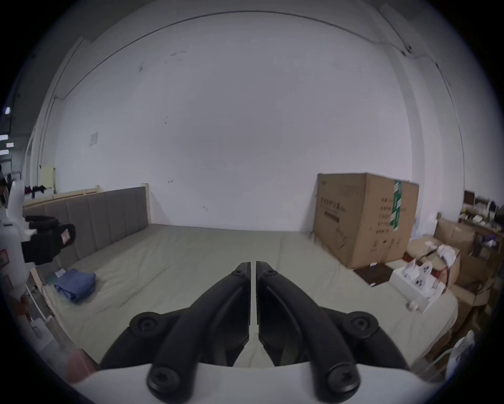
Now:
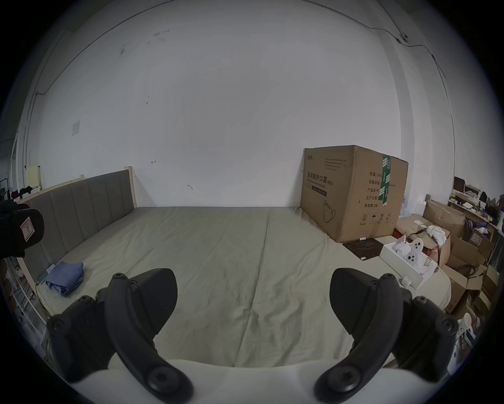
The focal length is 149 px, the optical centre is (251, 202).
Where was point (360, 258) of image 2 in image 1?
[370, 284]
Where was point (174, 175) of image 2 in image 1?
[191, 196]
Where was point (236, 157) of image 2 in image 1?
[252, 181]
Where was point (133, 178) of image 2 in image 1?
[149, 195]
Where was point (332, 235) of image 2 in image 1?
[343, 261]
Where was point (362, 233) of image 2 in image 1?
[373, 259]
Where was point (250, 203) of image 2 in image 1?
[263, 227]
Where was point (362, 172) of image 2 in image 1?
[374, 199]
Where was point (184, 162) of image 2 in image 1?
[201, 184]
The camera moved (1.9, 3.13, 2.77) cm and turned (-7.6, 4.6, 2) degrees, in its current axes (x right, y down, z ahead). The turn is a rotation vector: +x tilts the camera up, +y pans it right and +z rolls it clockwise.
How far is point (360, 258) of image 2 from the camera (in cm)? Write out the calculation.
Same point in image 1: (370, 284)
Lens distortion: too large to triangulate
Depth by eye ≈ 52.8 cm
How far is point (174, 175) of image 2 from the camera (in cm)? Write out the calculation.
Same point in image 1: (191, 196)
Lens distortion: too large to triangulate
Depth by eye ≈ 109.7 cm
